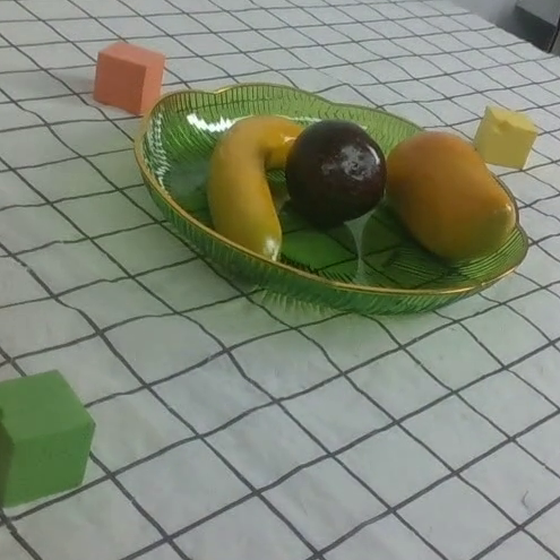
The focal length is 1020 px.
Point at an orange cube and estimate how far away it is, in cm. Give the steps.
Location: (129, 63)
Endpoints: (97, 69), (160, 85)
Apparent size = √((160 - 97)² + (85 - 69)²) = 65 px
Real size ≈ 4.6 cm
Depth = focal length · real size / apparent size = 1020 · 4.6 / 65 = 72.2 cm
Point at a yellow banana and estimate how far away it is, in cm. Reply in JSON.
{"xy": [255, 145], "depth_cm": 64.7}
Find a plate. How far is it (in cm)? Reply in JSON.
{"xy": [376, 256], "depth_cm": 64.0}
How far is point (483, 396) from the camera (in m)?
0.580
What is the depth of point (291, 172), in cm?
64.1
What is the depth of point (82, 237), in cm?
60.1
